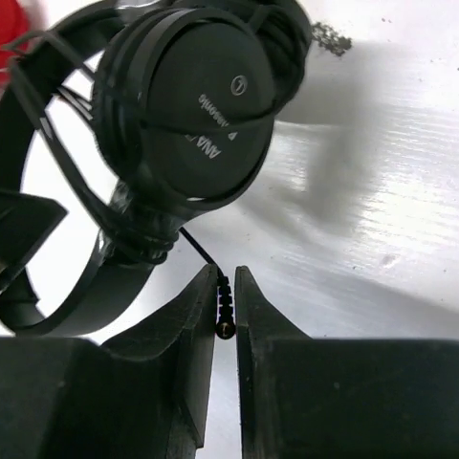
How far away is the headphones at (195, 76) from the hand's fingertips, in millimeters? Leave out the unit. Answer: 74
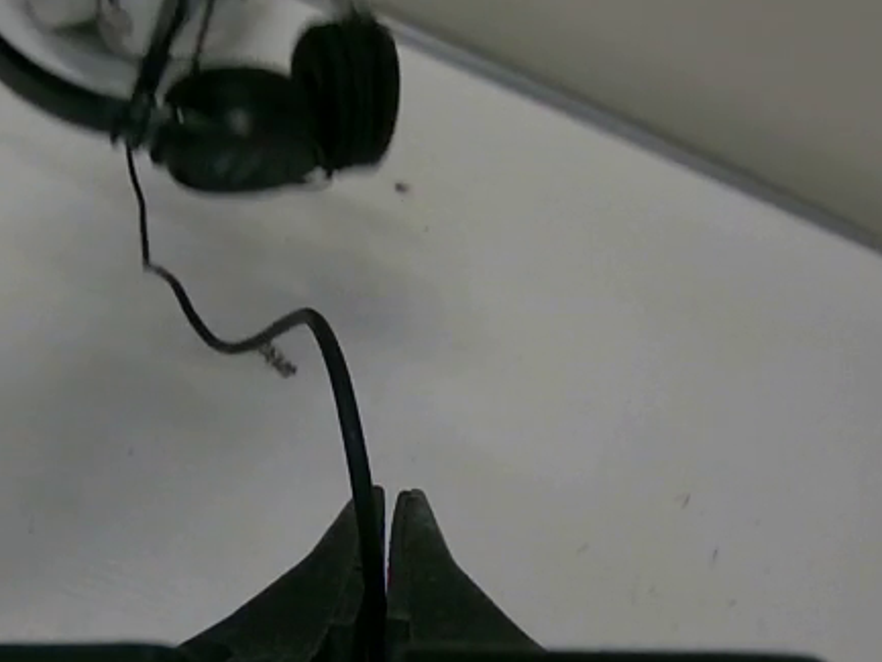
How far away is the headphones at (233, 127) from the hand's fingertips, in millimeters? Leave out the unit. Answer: 228
